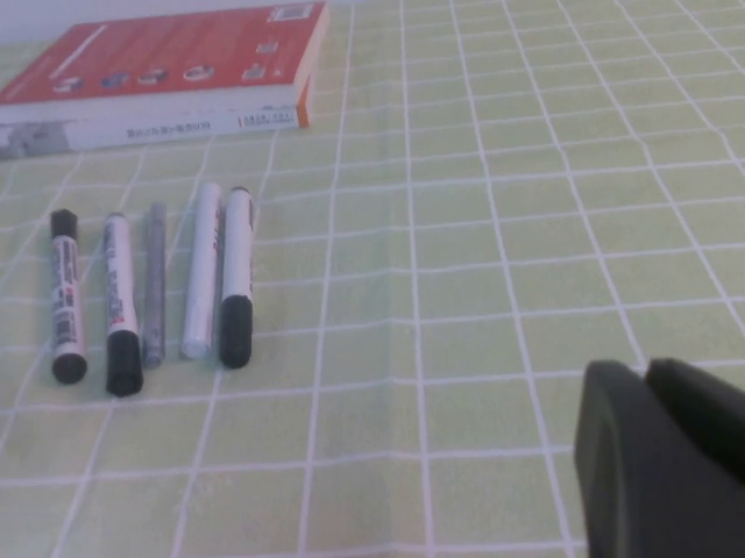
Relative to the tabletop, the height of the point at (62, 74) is 1.3 inches.
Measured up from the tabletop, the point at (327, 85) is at 0.0 inches.
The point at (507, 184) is 0.0 inches above the tabletop.
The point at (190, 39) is 1.4 inches above the tabletop.
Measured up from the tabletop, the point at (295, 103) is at 0.7 inches.
